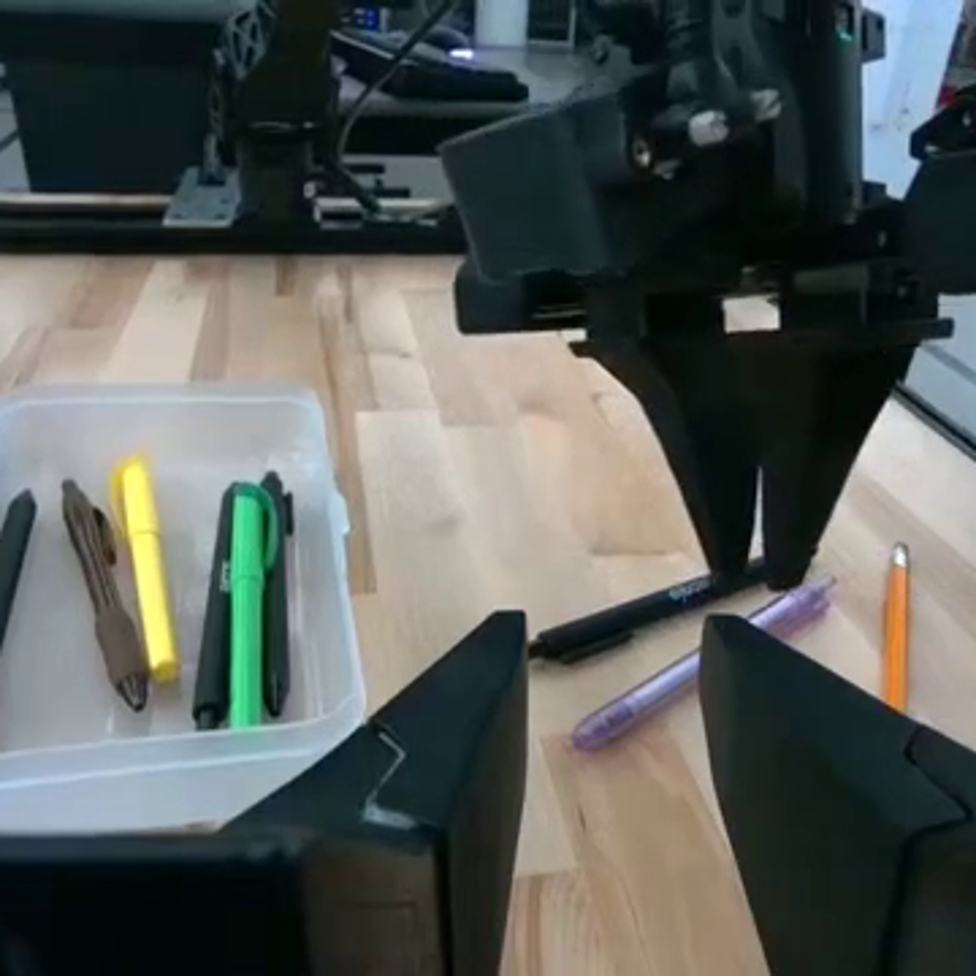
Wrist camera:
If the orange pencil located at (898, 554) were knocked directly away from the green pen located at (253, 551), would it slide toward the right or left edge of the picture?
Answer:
right
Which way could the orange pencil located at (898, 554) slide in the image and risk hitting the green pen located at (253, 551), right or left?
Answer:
left
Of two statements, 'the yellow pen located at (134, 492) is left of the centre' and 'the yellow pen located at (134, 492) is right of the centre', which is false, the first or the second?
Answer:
the second
